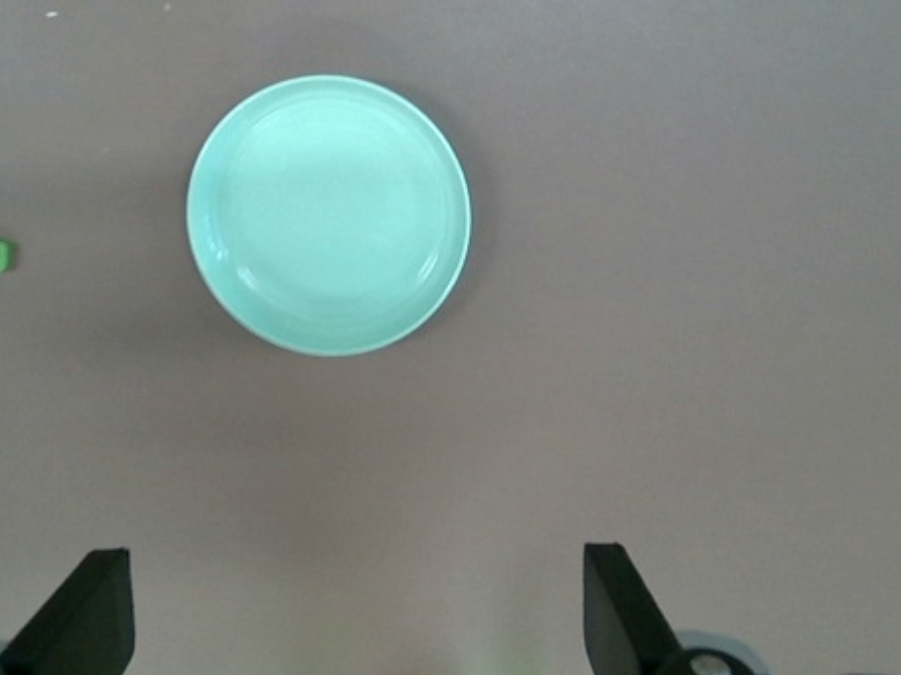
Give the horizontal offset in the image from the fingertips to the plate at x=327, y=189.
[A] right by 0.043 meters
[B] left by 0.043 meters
[B]
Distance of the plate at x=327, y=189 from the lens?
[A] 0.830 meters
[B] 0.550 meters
[B]
